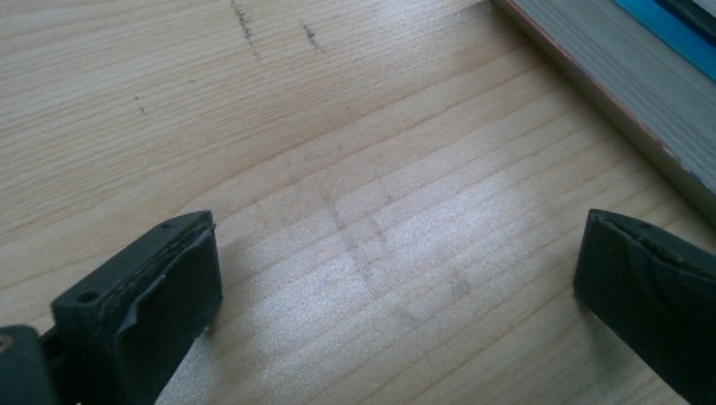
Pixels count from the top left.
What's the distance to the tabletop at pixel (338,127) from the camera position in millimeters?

about 118 mm

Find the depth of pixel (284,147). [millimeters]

about 115 mm

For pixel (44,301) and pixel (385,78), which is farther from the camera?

pixel (385,78)

